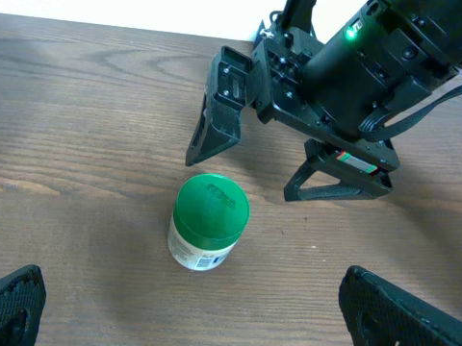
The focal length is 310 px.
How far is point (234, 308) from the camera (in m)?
0.307
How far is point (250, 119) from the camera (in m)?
0.464
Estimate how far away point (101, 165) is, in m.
0.380
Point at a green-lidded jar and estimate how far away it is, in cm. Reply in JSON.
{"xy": [210, 217], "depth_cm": 26.6}
